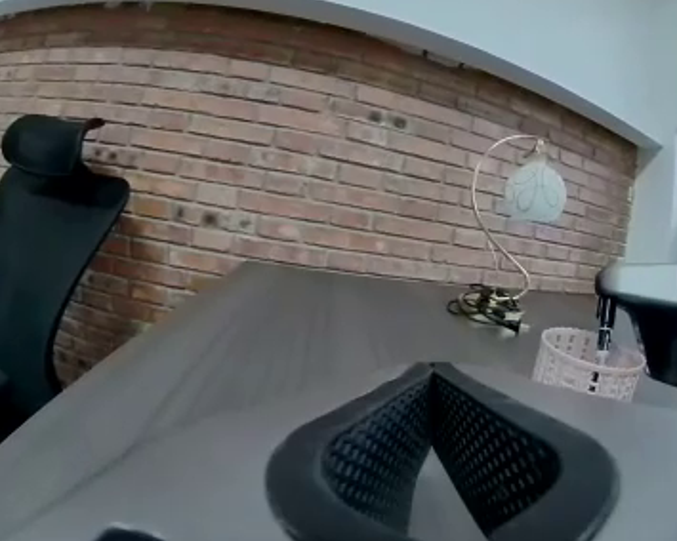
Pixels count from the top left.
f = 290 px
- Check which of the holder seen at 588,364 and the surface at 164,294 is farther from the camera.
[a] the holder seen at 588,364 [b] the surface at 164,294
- [b] the surface at 164,294
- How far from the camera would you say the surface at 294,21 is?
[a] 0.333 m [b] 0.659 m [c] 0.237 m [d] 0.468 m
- [b] 0.659 m
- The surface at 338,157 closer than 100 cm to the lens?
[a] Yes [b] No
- [a] Yes
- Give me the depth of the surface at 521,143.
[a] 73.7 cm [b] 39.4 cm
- [a] 73.7 cm
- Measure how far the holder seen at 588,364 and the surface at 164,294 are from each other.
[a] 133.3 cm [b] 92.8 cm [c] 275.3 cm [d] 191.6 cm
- [b] 92.8 cm
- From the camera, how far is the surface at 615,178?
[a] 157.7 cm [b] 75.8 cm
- [b] 75.8 cm
